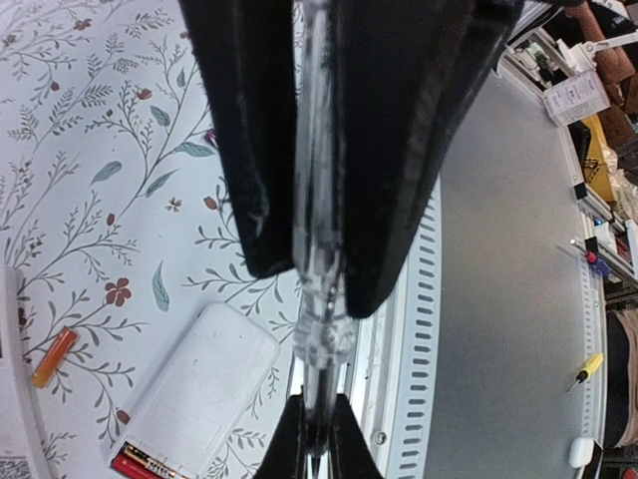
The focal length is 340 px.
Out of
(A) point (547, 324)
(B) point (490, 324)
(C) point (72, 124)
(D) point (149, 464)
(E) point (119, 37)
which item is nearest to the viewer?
(D) point (149, 464)

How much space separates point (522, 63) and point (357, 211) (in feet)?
2.705

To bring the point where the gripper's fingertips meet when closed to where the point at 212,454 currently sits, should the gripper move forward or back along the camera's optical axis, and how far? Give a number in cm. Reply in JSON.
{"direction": "forward", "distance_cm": 6.9}

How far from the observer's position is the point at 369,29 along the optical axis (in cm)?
3.0

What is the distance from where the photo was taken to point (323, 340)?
0.062 meters

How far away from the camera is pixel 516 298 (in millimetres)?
333

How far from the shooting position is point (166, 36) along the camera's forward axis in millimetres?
255

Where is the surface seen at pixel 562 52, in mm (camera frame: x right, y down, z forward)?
(819, -605, 812)

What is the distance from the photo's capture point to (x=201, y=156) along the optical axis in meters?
0.236

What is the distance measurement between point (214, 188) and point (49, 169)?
12.5cm

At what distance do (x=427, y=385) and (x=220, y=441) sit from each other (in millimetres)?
169

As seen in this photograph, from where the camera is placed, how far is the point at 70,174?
0.190 metres

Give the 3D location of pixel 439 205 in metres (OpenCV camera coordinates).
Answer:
(0.120, -0.029, 0.318)

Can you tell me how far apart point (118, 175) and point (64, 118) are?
71 millimetres

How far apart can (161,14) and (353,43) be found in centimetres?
33.6

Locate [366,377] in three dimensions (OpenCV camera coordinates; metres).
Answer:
(0.037, 0.105, 0.233)

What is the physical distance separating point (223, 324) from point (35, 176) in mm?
169

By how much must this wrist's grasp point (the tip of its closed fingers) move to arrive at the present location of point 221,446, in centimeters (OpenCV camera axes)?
(-5.5, 7.1, 7.3)

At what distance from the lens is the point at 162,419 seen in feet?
0.522

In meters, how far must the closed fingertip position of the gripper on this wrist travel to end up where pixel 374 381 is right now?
0.158

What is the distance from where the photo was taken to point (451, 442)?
0.244 meters

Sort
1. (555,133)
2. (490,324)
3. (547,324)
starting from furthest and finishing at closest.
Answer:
1. (555,133)
2. (547,324)
3. (490,324)

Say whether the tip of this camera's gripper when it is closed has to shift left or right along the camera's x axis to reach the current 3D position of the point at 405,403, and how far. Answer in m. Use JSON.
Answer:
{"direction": "right", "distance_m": 0.069}

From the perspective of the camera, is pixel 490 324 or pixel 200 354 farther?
pixel 490 324

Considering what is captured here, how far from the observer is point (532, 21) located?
0.424 m

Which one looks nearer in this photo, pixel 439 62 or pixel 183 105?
pixel 439 62
